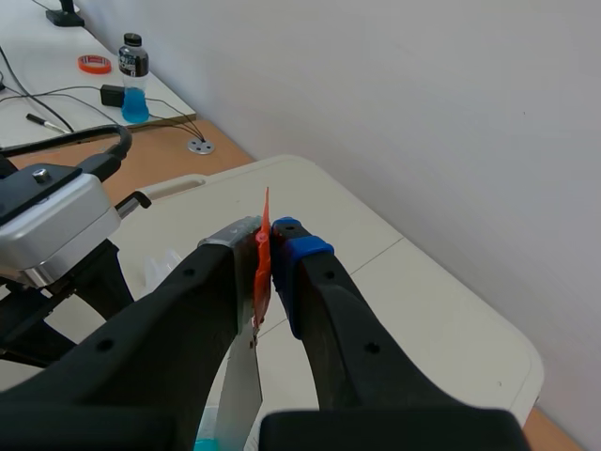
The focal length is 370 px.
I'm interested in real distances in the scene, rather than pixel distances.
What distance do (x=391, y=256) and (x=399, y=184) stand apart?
0.214 metres

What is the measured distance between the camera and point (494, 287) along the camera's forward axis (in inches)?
27.08

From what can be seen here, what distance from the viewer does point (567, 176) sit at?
54.6cm

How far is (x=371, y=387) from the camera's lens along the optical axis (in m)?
0.057

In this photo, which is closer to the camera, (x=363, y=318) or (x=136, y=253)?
(x=363, y=318)

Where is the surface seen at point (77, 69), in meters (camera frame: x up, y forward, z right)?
(0.475, 1.116, -0.703)

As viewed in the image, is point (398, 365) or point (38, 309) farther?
point (38, 309)

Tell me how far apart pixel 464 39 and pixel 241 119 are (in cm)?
61.9

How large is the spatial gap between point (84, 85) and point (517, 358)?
1243mm

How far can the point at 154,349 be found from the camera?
0.225ft

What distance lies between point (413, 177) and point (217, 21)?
25.81 inches

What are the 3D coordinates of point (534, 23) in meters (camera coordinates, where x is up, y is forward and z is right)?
(0.279, 0.507, 0.321)

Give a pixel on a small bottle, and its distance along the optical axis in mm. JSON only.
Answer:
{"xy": [134, 81], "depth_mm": 946}

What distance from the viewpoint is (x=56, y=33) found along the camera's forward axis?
48.73 inches

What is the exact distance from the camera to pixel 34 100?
94.8 centimetres

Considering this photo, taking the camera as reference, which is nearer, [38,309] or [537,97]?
[38,309]

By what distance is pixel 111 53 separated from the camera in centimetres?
126.0

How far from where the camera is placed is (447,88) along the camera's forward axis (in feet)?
2.024
